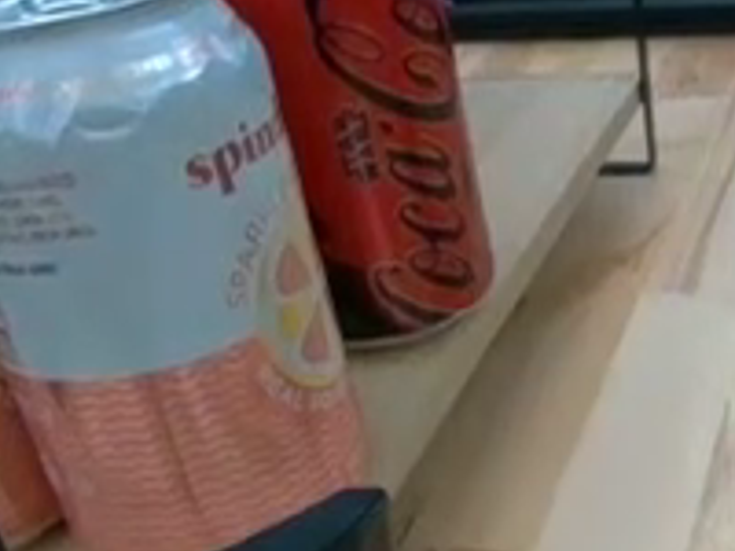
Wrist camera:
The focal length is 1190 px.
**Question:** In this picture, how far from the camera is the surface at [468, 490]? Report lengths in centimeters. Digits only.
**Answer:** 37.5

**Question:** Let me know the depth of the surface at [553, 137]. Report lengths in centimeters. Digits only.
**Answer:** 48.7

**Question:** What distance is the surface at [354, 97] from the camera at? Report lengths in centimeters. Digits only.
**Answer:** 32.5

